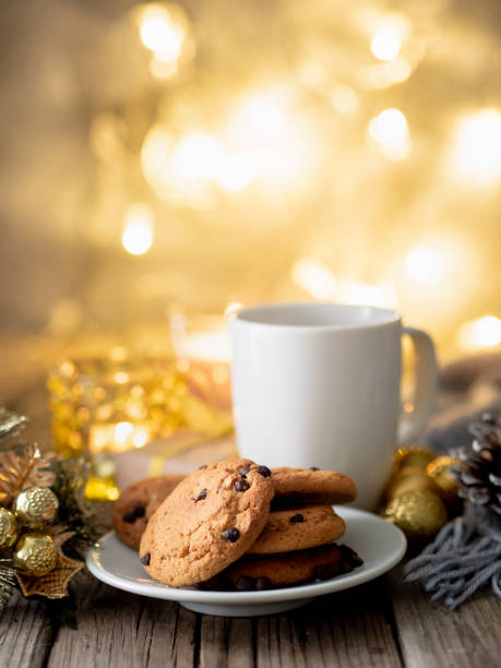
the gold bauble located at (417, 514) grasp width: 0.034 meters
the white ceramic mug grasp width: 0.112 meters
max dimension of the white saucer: 0.147 meters
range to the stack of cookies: 0.537 meters
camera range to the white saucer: 0.600 meters
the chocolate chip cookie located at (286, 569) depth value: 0.546 meters
